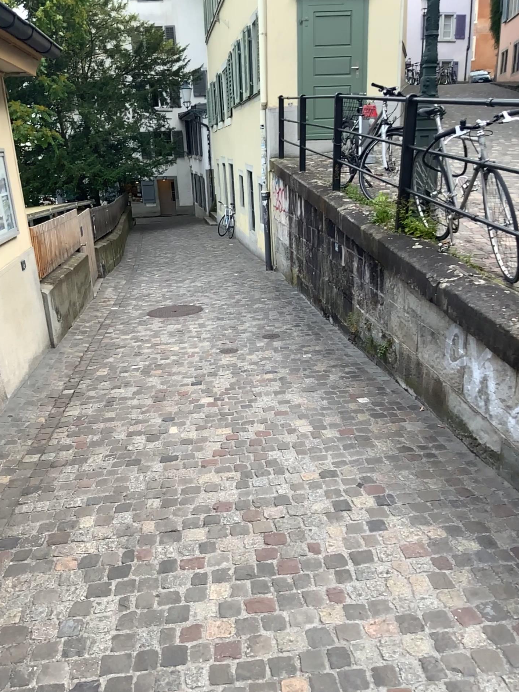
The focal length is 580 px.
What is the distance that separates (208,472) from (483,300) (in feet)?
5.78

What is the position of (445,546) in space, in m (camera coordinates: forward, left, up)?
(2.49, -0.79, -0.86)

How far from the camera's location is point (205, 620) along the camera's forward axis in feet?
7.10

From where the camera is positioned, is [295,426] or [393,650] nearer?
[393,650]

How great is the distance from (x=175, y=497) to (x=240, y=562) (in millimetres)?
666

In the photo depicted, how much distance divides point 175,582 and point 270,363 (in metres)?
2.72

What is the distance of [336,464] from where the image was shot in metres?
3.26

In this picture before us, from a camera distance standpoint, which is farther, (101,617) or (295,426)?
(295,426)

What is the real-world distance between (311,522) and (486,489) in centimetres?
91

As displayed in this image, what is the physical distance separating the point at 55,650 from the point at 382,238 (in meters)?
3.32

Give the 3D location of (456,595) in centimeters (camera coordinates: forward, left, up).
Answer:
(220, -74, -94)

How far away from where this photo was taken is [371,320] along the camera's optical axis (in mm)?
4843

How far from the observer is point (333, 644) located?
2.01m

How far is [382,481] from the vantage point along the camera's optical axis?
3.04 metres

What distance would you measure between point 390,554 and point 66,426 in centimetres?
245

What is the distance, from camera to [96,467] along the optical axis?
11.1 ft

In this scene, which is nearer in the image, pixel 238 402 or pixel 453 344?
pixel 453 344

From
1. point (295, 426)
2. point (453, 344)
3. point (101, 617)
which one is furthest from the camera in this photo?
point (295, 426)

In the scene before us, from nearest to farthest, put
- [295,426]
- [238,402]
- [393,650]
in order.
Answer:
1. [393,650]
2. [295,426]
3. [238,402]

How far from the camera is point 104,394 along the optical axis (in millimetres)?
4558

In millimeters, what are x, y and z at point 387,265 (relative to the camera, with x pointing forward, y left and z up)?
(4186, -929, 580)

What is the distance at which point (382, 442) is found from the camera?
11.4 ft

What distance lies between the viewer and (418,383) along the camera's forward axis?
4.06 metres
